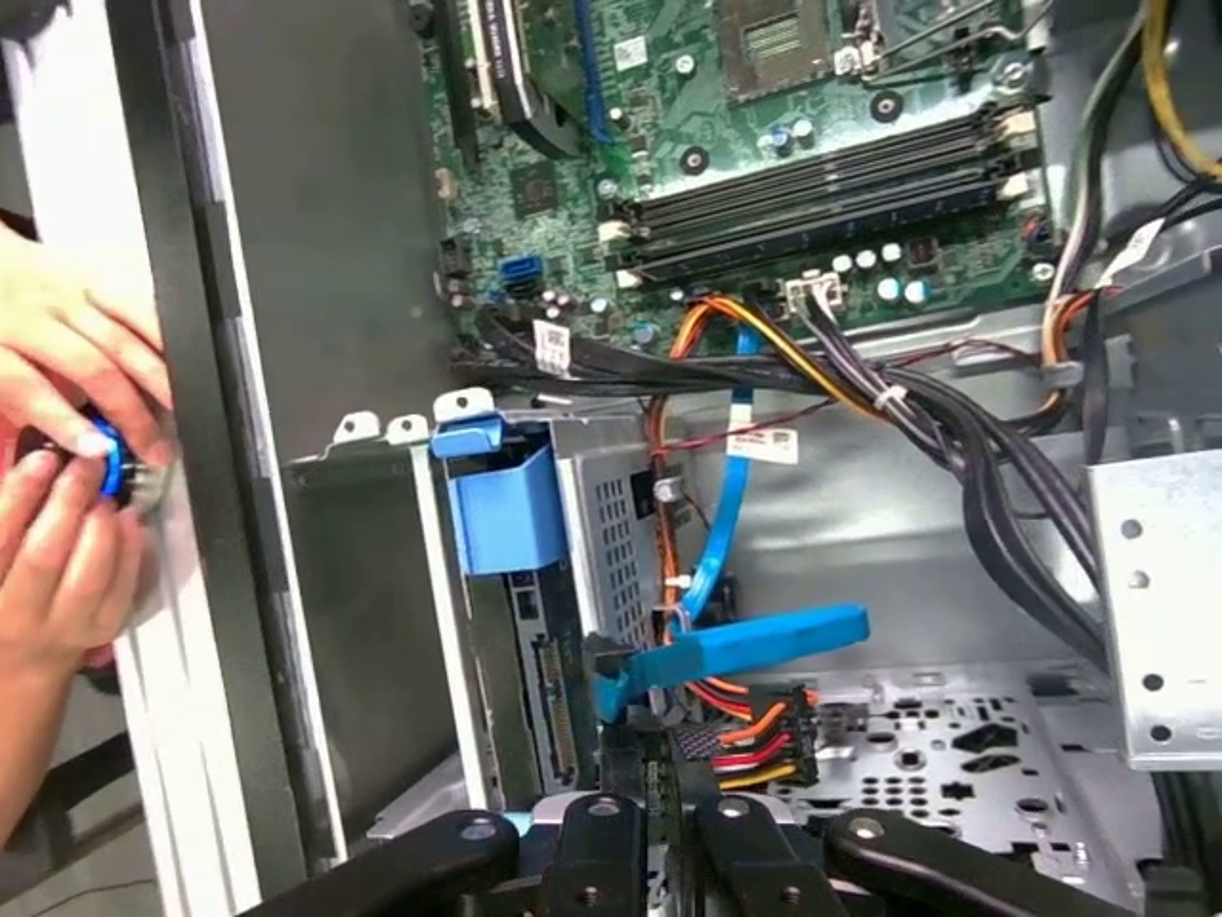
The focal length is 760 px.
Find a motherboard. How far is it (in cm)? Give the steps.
Pixel: (642, 153)
Opposite edges: (436, 176), (1043, 176)
Size in pixels = 1043 - 436 = 607 px
True size ≈ 24.8 cm
Distance = focal length × true size / size in pixels = 760 × 24.8 / 607 = 31.1 cm
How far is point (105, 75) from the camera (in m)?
0.441
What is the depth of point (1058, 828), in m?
0.201
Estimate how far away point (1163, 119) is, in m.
0.235
